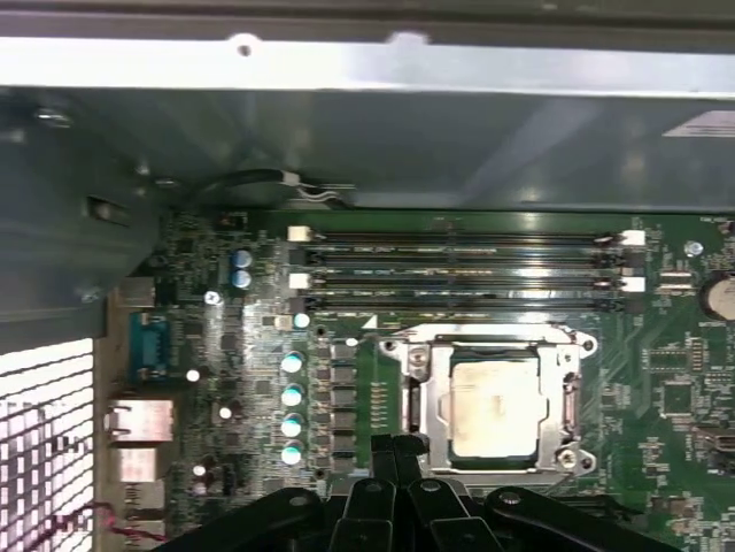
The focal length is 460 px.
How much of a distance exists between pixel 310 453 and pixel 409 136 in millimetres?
153

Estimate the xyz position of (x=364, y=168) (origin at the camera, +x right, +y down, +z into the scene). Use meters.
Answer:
(0.000, -0.039, 0.159)

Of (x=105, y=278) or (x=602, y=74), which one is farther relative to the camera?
(x=105, y=278)

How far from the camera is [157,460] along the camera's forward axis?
18.4 centimetres

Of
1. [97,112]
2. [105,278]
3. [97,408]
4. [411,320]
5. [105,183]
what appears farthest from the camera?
[411,320]

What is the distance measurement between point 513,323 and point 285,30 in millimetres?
179

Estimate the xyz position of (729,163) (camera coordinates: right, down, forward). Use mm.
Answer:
(113, -36, 140)

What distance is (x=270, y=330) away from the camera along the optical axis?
21.1 cm

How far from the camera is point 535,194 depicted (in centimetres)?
18.7

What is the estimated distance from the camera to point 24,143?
0.09 meters

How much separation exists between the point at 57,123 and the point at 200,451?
15.9cm

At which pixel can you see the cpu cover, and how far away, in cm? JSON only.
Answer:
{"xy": [551, 403], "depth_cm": 20.8}

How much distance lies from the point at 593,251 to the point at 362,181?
11.6 cm

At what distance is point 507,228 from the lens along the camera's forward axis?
0.21 meters

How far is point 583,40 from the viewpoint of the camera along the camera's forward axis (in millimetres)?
64

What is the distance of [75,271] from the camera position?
129 millimetres

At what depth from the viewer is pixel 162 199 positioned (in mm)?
166

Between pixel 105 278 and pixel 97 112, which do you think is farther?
pixel 105 278
